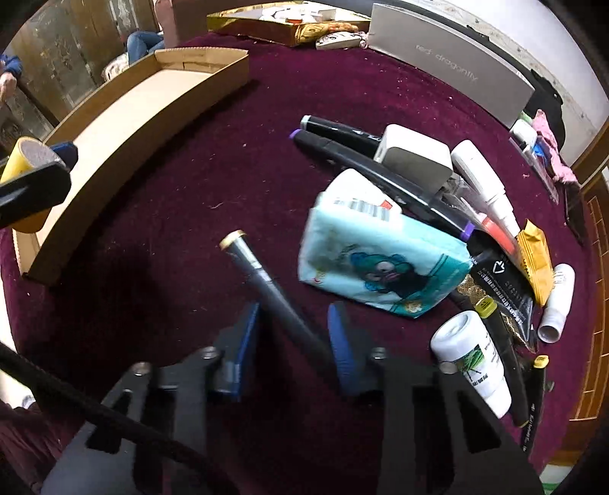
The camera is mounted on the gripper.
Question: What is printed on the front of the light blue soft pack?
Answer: A cartoon character

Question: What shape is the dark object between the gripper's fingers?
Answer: A long, thin cylinder

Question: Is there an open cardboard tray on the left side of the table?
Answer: Yes, an open cardboard tray sits on the left side.

Question: Which one is more distant from the lens: the blue tissue pack at (380, 258) or the spot at (126, 148)?
Answer: The spot at (126, 148)

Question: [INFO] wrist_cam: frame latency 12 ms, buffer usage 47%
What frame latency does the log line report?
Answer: The log line reports a frame latency of 12 ms.

Question: The white bottle at (472, 358) further away than the spot at (414, 156)?
Answer: No

